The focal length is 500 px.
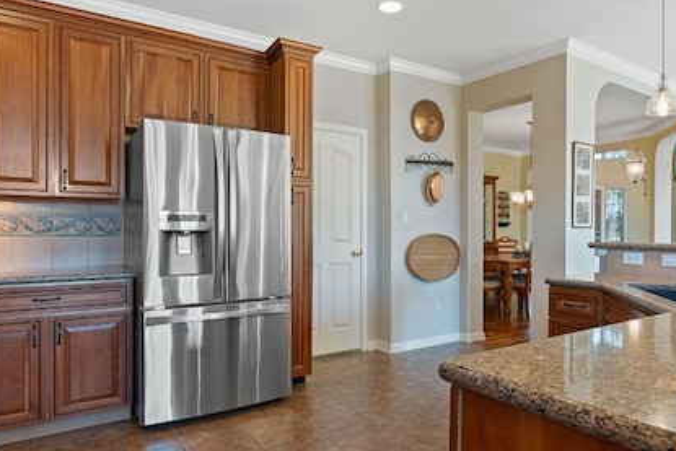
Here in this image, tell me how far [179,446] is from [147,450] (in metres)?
0.16

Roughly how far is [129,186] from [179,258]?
2.01 ft

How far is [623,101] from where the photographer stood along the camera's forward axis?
5.21 m

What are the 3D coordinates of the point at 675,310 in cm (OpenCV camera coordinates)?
(113, 28, 157)

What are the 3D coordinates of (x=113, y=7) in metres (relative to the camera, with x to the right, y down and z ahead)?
(-1.45, -1.42, 3.46)

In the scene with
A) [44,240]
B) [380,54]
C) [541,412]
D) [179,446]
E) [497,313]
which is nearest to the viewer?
[541,412]

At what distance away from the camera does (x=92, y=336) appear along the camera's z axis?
2899 millimetres

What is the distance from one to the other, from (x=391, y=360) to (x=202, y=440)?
1868mm

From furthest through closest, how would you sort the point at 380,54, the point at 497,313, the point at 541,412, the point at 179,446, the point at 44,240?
1. the point at 497,313
2. the point at 380,54
3. the point at 44,240
4. the point at 179,446
5. the point at 541,412

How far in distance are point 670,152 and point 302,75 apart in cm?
622

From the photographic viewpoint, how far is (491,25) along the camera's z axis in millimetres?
3583

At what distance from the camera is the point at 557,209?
151 inches

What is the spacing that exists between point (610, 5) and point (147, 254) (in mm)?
3265

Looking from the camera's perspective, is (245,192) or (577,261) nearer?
(245,192)

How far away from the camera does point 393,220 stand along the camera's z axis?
4472 millimetres

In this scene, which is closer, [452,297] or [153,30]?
[153,30]

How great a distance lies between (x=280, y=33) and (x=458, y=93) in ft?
6.25

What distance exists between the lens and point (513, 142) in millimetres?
8150

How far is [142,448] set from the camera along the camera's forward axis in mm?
2662

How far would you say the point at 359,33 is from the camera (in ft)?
12.7

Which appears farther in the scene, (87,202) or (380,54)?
(380,54)

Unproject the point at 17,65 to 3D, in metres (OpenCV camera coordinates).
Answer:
(-1.79, -0.90, 3.02)

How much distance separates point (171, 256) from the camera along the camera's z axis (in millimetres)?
2937
